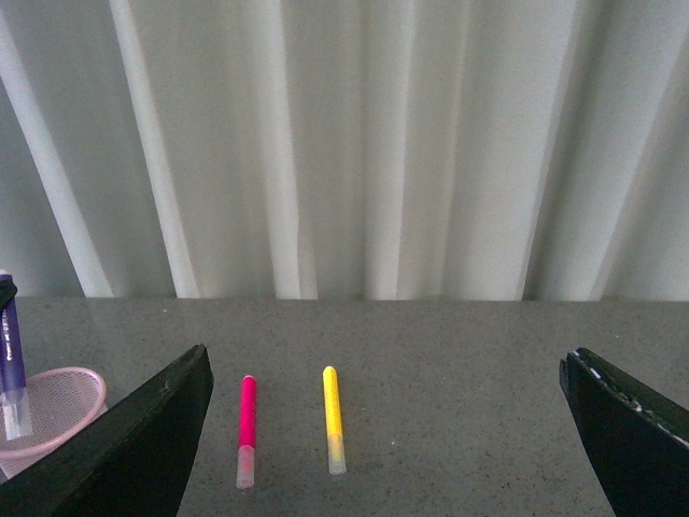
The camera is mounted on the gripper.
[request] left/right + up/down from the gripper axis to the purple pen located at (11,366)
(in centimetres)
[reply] left by 28.4 cm, down by 17.9 cm
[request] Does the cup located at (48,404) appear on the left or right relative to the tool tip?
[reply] left
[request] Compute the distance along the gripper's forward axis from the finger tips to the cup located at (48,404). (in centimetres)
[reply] approx. 19.1 cm
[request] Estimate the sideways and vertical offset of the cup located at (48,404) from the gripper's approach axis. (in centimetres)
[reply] left by 27.6 cm, down by 23.2 cm
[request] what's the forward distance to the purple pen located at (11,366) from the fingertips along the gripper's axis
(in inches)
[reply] approx. 7.2 in
